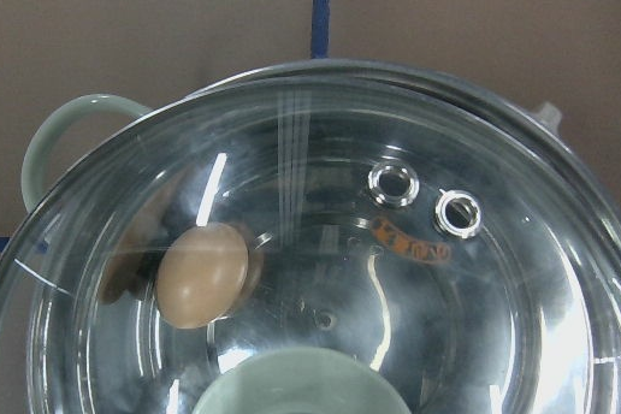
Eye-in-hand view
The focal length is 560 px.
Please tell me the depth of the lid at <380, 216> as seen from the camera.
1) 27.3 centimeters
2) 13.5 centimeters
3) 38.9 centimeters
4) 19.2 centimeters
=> 1)
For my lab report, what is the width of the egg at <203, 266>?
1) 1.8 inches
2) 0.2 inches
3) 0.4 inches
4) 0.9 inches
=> 1)
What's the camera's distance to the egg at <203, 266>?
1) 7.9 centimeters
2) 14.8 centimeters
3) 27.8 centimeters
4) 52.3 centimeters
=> 3)
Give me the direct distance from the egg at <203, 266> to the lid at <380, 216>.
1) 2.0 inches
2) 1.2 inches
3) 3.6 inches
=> 3)
